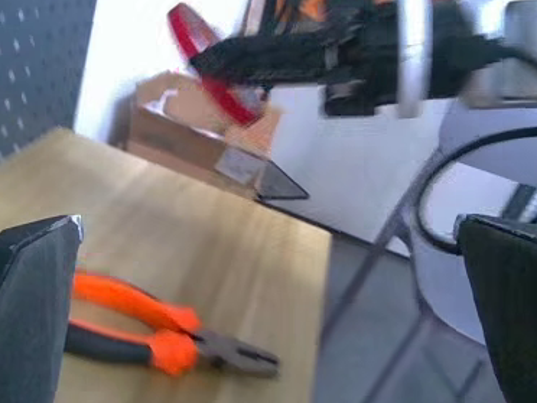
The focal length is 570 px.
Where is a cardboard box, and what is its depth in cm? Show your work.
Position in the image: (178, 129)
Endpoints: (133, 106), (268, 155)
Apparent size = sqrt((268 - 133)^2 + (155 - 106)^2) = 144 px
Physical size ≈ 26.9 cm
Depth = focal length * physical size / apparent size = 570 * 26.9 / 144 = 106.5 cm
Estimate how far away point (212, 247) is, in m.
0.469
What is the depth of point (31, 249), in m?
0.081
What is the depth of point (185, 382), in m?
0.333
